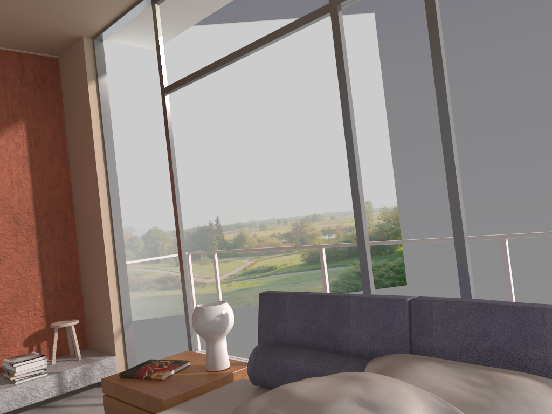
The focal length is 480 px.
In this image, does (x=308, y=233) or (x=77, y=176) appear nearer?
(x=77, y=176)

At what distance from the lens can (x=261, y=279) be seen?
2126cm

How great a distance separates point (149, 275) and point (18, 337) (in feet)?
55.8

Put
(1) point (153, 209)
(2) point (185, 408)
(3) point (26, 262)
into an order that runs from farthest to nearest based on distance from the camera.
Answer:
(1) point (153, 209) > (3) point (26, 262) > (2) point (185, 408)

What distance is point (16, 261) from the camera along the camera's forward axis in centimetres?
429

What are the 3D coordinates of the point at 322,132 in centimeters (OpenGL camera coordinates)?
(210, 337, -2177)

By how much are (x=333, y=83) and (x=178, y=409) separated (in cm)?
2117

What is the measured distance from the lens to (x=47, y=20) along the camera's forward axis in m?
3.94

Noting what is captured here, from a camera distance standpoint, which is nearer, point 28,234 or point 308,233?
point 28,234

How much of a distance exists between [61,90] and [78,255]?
5.37 ft

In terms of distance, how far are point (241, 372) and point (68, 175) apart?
311cm

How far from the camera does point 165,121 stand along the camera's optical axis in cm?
370

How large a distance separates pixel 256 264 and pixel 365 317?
19.5 metres

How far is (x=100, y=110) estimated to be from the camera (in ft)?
14.3

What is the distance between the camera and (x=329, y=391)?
4.83 ft

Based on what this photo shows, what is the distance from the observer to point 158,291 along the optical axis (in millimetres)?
20832

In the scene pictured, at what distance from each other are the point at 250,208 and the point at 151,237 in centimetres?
453

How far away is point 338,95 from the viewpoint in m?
21.9

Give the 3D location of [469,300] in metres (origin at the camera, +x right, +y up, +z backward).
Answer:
(0.67, -0.33, -1.66)

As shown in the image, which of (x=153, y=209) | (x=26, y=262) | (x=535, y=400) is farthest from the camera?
(x=153, y=209)

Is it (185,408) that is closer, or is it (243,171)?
(185,408)

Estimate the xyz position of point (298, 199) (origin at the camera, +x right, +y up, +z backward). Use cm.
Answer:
(101, 33, -2155)

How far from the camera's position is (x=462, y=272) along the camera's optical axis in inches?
83.2
